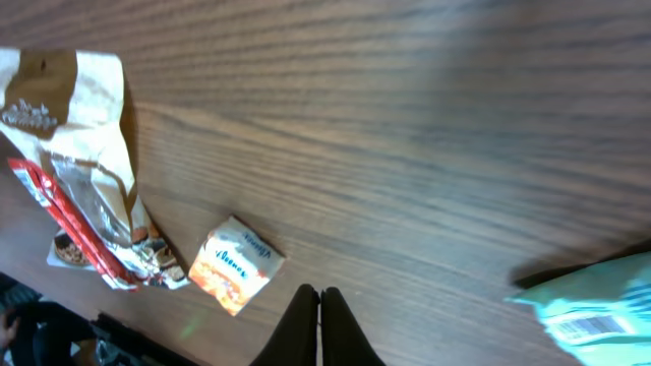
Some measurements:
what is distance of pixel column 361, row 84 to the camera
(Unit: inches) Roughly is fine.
Roughly 6 in.
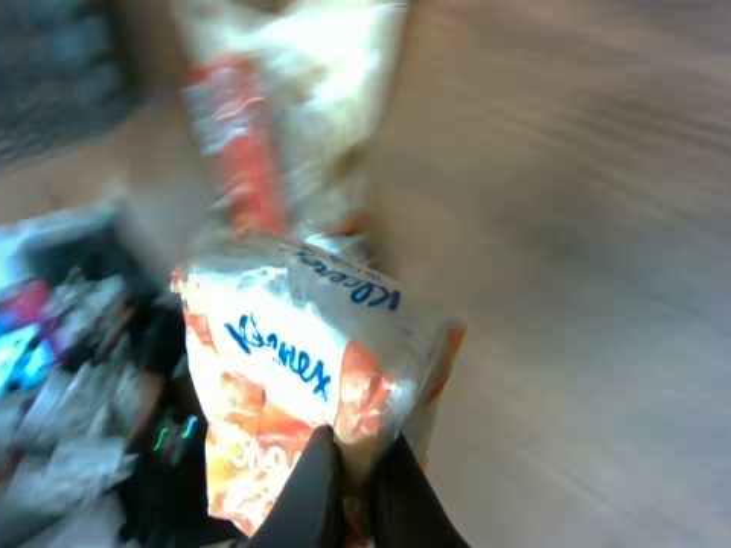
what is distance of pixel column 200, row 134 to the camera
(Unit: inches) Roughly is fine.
Roughly 17 in.
